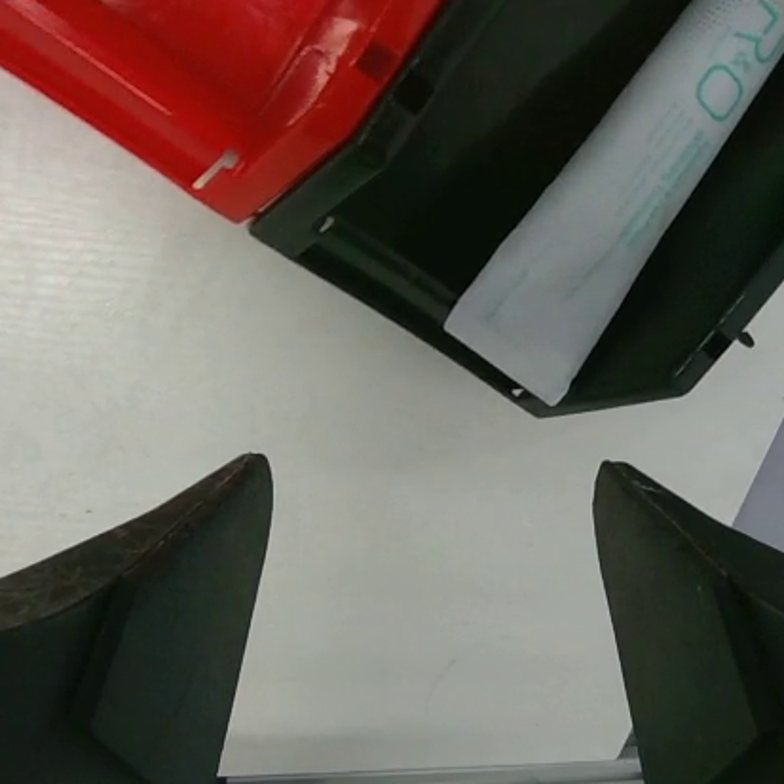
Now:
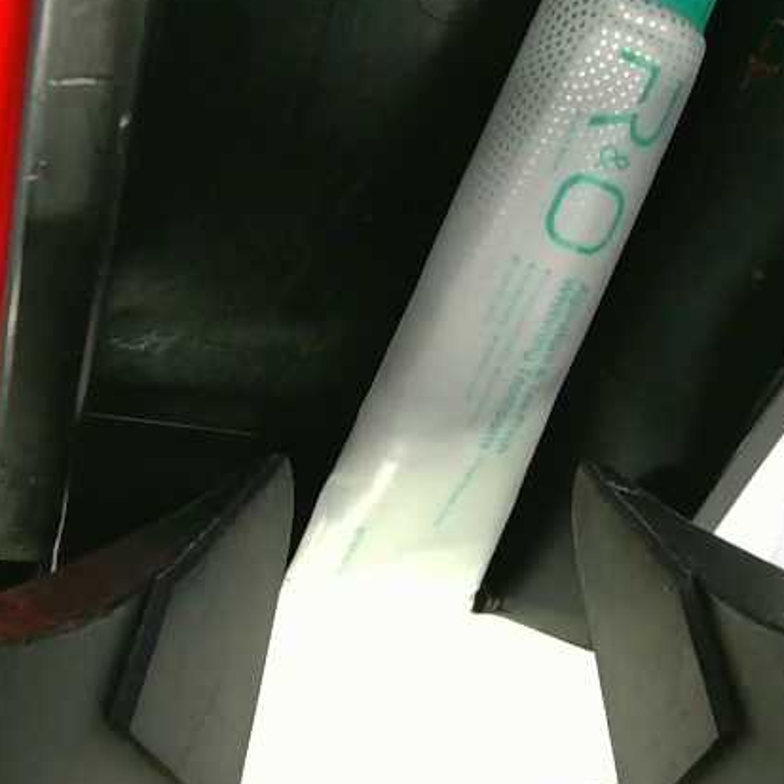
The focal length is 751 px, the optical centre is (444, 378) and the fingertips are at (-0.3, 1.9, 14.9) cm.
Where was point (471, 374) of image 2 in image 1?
[627, 178]
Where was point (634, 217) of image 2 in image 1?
[746, 106]
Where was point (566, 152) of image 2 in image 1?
[718, 48]
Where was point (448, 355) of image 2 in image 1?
[618, 158]
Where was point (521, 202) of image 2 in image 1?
[686, 69]
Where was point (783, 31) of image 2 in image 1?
out of view
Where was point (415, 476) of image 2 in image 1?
[572, 244]
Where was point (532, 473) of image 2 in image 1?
[639, 280]
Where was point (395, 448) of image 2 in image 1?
[565, 217]
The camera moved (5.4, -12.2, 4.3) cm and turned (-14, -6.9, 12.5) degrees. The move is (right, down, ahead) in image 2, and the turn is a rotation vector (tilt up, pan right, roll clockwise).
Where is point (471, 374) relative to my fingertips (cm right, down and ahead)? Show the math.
In image 1: (627, 178)
Lens distortion: small
With the camera's turn undone = (627, 178) rotated by (14, 6.9, -12.5) degrees = (675, -101)
Shift in y = -101 - 374 = -475 px
Pixels from centre = -101 - 378 = -479 px
Depth = (focal length * move down - pixels from centre * move ahead) / shift = (751 * (-12.2) - (-479) * 4.3) / (-475) = (-9162.2 - (-2059.7)) / (-475) = -7102.5 / (-475) = 15.0 cm
Right of the camera = (x - centre x) * depth / focal length = (471 - 444) * 15.0 / 751 = 0.5 cm
Down from the camera = (y - centre y) * depth / focal length = (374 - 378) * 15.0 / 751 = -0.1 cm
From the fingertips = (right, down, depth) - fingertips = (0.5, -0.1, 15.0) - (-0.3, 1.9, 14.9) = (0.8, -2.0, 0.1) cm
Between the fingers? maybe
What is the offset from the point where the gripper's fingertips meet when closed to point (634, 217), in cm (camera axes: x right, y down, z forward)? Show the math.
In image 1: (746, 106)
Lens distortion: small
With the camera's turn undone = (746, 106) rotated by (14, 6.9, -12.5) degrees = (808, -238)
Shift in y = -238 - 217 = -455 px
Pixels from centre = -238 - 378 = -616 px
Depth = (focal length * move down - pixels from centre * move ahead) / shift = (751 * (-12.2) - (-616) * 4.3) / (-455) = (-9162.2 - (-2648.8)) / (-455) = -6513.4 / (-455) = 14.3 cm
Right of the camera = (x - centre x) * depth / focal length = (634 - 444) * 14.3 / 751 = 3.6 cm
Down from the camera = (y - centre y) * depth / focal length = (217 - 378) * 14.3 / 751 = -3.1 cm
From the fingertips = (right, down, depth) - fingertips = (3.6, -3.1, 14.3) - (-0.3, 1.9, 14.9) = (3.9, -5.0, -0.6) cm
Between the fingers? no
